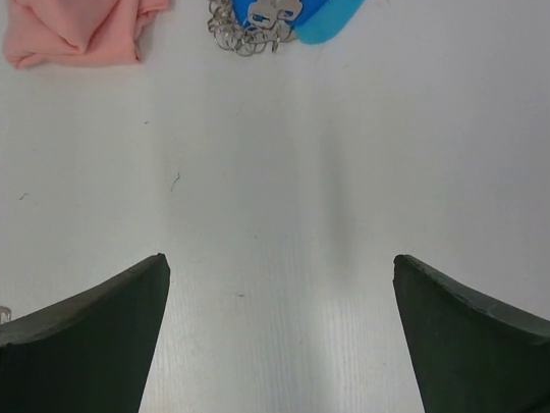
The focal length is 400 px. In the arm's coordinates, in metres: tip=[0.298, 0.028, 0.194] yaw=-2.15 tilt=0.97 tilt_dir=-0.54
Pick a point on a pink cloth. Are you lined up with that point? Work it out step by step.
Pink cloth: pixel (71, 17)
Where the gripper would land, going straight down: (292, 255)
Gap right in the picture ≈ -0.170 m
Gap up in the picture ≈ 0.183 m
Picture right, in the arm's axes = (cos(yaw), sin(yaw)) = (cos(-2.15), sin(-2.15)) = (-0.547, -0.837)
Picture up, in the arm's axes = (-sin(yaw), cos(yaw)) = (0.837, -0.547)
Move = gap right * picture right + gap up * picture up = -0.170 * (-0.547, -0.837) + 0.183 * (0.837, -0.547) = (0.246, 0.042) m
Goal = tip + move = (0.298, 0.028) + (0.246, 0.042) = (0.544, 0.070) m
Distance to move = sqrt(0.246^2 + 0.042^2) = 0.250 m
Lined up (within 0.02 m)? 0.250 >= 0.02, so no
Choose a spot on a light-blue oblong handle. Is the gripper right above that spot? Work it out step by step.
Light-blue oblong handle: pixel (333, 16)
Where the gripper would land, going straight down: (292, 255)
Gap right in the picture ≈ 0.035 m
Gap up in the picture ≈ 0.204 m
Picture right, in the arm's axes = (cos(yaw), sin(yaw)) = (cos(-2.15), sin(-2.15)) = (-0.547, -0.837)
Picture up, in the arm's axes = (-sin(yaw), cos(yaw)) = (0.837, -0.547)
Move = gap right * picture right + gap up * picture up = 0.035 * (-0.547, -0.837) + 0.204 * (0.837, -0.547) = (0.152, -0.141) m
Goal = tip + move = (0.298, 0.028) + (0.152, -0.141) = (0.450, -0.113) m
Distance to move = sqrt(0.152^2 + (-0.141)^2) = 0.207 m
Lined up (within 0.02 m)? 0.207 >= 0.02, so no
